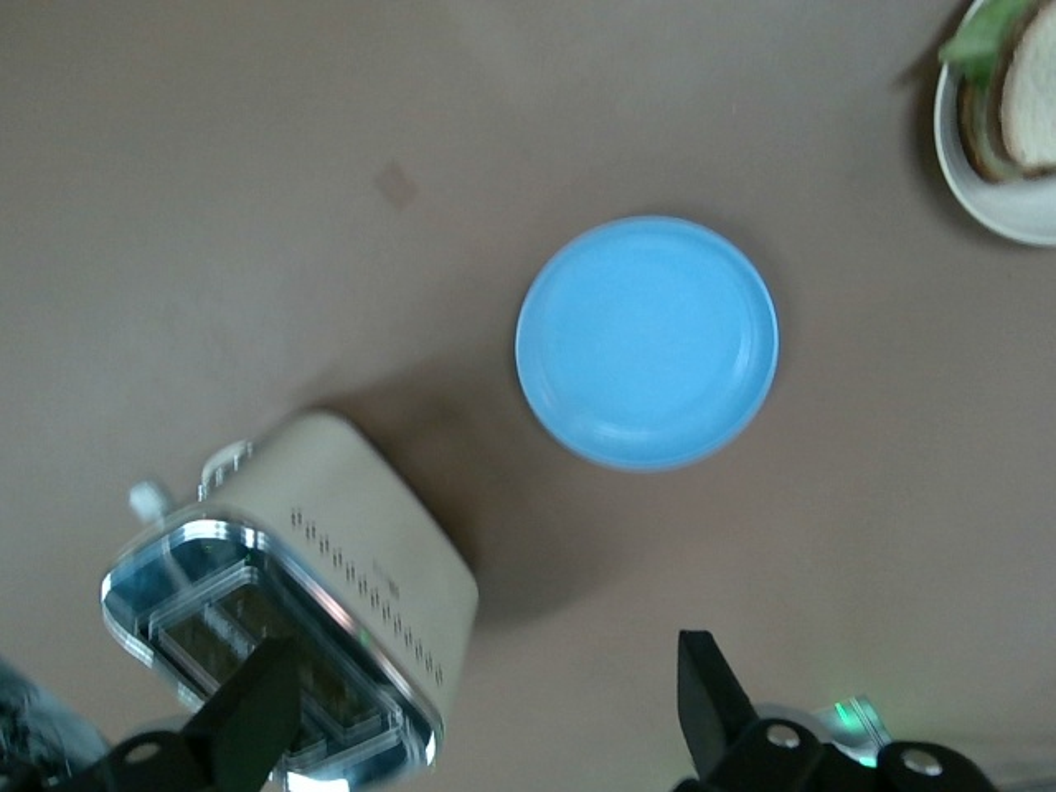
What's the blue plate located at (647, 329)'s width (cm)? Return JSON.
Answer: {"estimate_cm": 19.9}
